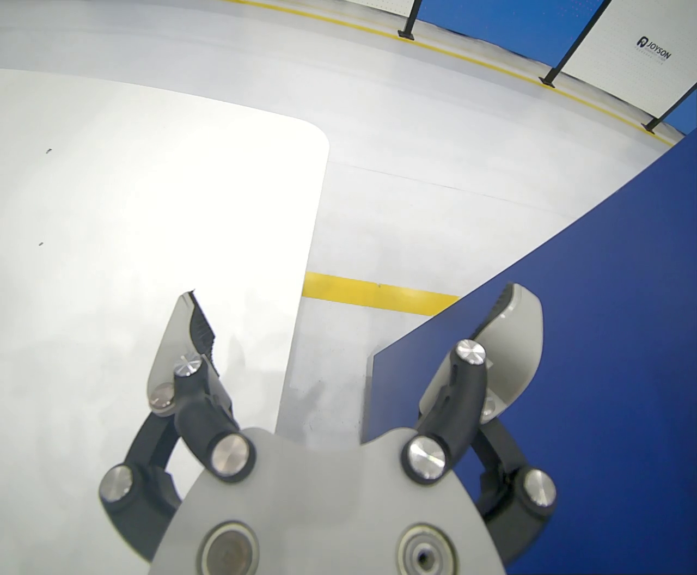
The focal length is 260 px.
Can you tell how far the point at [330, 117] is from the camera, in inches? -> 54.8 in
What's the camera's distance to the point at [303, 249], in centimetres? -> 26.0 cm
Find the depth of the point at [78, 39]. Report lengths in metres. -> 1.400 m
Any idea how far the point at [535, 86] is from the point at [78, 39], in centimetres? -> 346.6 cm
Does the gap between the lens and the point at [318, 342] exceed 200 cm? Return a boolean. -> False
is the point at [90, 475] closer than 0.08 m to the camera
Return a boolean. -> False
